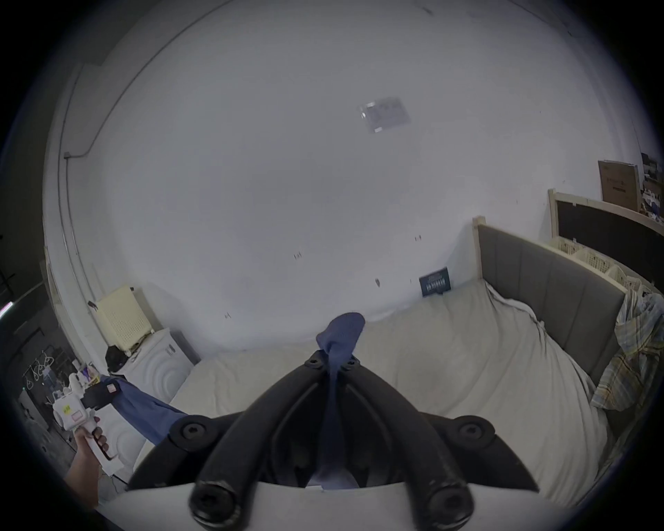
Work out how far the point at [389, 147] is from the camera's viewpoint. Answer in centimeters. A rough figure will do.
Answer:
About 81 centimeters.
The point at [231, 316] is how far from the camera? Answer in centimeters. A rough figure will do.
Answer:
It's roughly 118 centimeters from the lens.
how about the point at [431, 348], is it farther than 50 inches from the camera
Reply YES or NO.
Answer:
NO
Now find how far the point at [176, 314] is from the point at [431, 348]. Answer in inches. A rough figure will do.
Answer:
Looks like 69 inches.
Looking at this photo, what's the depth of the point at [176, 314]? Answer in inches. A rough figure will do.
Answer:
Estimated at 49 inches.
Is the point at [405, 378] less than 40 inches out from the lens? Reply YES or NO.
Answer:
YES
